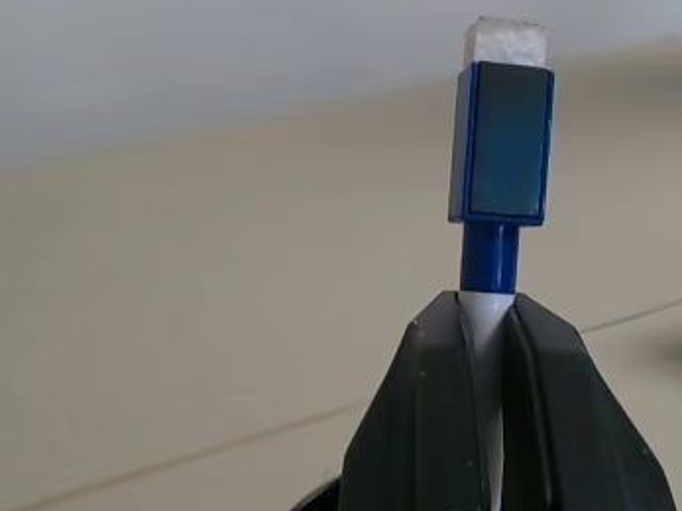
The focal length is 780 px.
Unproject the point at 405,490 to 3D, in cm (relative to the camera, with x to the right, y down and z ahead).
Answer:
(0.7, 2.7, 8.6)

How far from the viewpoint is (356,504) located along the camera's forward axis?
86 millimetres

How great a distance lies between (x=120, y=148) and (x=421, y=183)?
36.3 cm

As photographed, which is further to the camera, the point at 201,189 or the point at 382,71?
the point at 382,71

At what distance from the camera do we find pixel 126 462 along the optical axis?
38.7cm

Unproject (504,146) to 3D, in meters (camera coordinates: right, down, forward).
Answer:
(0.025, -0.017, 0.117)

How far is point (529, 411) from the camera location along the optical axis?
0.098 metres

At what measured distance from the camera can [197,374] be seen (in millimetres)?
448

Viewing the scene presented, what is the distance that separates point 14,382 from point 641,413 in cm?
35.2

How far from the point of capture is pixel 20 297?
564 millimetres

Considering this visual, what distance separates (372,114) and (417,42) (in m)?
0.251

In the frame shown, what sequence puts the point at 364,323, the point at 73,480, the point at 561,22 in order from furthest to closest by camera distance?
the point at 561,22 > the point at 364,323 > the point at 73,480

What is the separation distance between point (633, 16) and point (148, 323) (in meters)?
0.998

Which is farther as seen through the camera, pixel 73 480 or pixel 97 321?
pixel 97 321

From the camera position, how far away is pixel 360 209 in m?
0.626

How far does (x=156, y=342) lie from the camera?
1.584 feet

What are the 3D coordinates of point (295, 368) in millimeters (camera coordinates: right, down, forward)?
(-25, 64, 439)

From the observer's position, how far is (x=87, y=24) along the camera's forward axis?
905 mm

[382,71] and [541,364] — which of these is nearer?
[541,364]

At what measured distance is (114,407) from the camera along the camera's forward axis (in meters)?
0.431

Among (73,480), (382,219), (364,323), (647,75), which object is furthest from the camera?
(647,75)

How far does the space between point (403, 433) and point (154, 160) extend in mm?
744

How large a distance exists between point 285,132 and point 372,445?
759 mm
